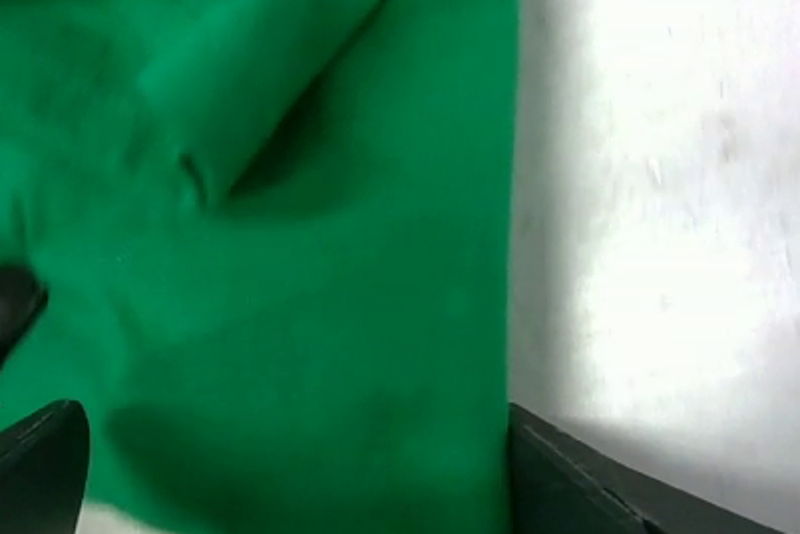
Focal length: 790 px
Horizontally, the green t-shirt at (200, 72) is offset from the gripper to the left.
